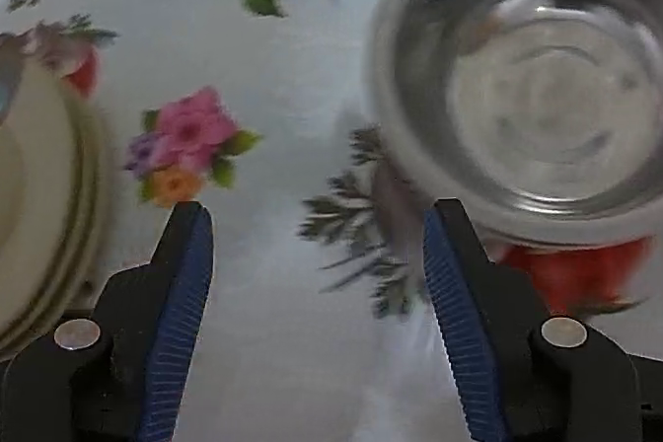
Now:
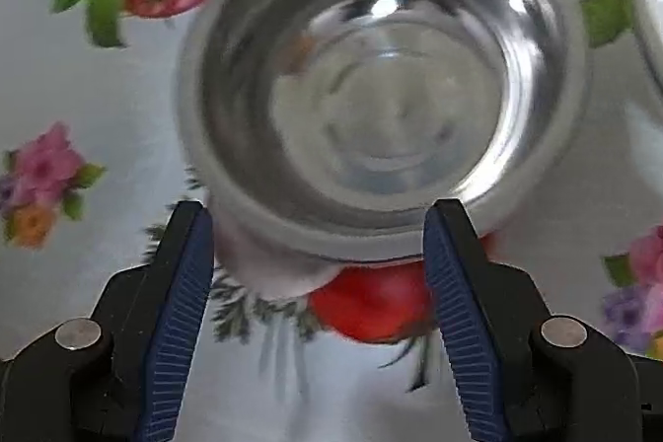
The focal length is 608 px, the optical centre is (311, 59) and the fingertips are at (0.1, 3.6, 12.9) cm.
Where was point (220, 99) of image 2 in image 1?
[410, 75]
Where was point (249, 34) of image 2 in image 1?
[436, 14]
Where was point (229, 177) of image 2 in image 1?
[426, 152]
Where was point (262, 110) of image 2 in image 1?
[441, 90]
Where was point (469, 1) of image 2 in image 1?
[642, 10]
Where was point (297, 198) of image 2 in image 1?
[471, 179]
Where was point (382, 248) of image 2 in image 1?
[547, 233]
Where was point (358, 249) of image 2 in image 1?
[528, 232]
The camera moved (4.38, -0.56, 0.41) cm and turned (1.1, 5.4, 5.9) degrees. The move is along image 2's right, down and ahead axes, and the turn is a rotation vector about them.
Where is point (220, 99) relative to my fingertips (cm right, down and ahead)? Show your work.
In image 1: (410, 75)
Lens distortion: small
With the camera's turn undone = (410, 75) rotated by (-1.1, -5.4, -5.9) degrees = (354, 79)
Shift in x = 354 - 220 = 134 px
Pixels from centre = 354 - 311 = 43 px
Depth = (focal length * move right - pixels from centre * move ahead) / shift = (608 * 4.38 - 43 * 0.41) / 134 = (2663.04 - 17.63) / 134 = 2645.41 / 134 = 19.7 cm
Right of the camera = (x - centre x) * depth / focal length = (220 - 311) * 19.7 / 608 = -2.9 cm
Down from the camera = (y - centre y) * depth / focal length = (99 - 59) * 19.7 / 608 = 1.3 cm
From the fingertips = (right, down, depth) - fingertips = (-2.9, 1.3, 19.7) - (0.1, 3.6, 12.9) = (-3.0, -2.3, 6.8) cm
Would closing now pinch that exact spot? no
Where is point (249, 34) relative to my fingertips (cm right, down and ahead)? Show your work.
In image 1: (436, 14)
Lens distortion: small
With the camera's turn undone = (436, 14) rotated by (-1.1, -5.4, -5.9) degrees = (373, 17)
Shift in x = 373 - 249 = 124 px
Pixels from centre = 373 - 311 = 62 px
Depth = (focal length * move right - pixels from centre * move ahead) / shift = (608 * 4.38 - 62 * 0.41) / 124 = (2663.04 - 25.42) / 124 = 2637.62 / 124 = 21.3 cm
Right of the camera = (x - centre x) * depth / focal length = (249 - 311) * 21.3 / 608 = -2.2 cm
Down from the camera = (y - centre y) * depth / focal length = (34 - 59) * 21.3 / 608 = -0.9 cm
From the fingertips = (right, down, depth) - fingertips = (-2.2, -0.9, 21.3) - (0.1, 3.6, 12.9) = (-2.3, -4.5, 8.4) cm
Would closing now pinch that exact spot? no
